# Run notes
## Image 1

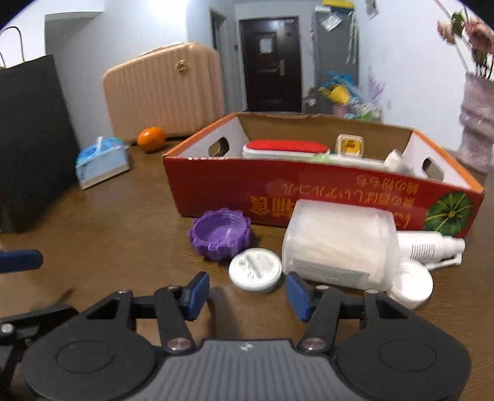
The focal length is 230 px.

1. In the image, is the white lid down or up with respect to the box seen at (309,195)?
Down
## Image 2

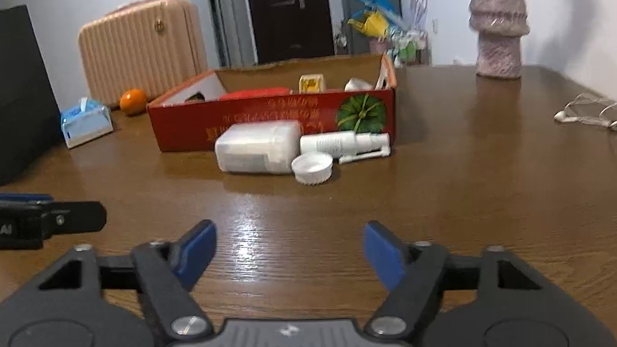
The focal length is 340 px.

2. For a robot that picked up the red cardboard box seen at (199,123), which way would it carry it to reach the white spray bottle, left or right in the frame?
Right
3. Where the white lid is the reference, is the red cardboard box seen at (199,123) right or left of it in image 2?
Left
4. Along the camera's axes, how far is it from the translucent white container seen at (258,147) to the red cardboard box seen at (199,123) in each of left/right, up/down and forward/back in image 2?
Left 8.4cm, up 3.0cm, forward 7.7cm
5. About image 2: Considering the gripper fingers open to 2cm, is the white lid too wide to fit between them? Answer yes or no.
Yes
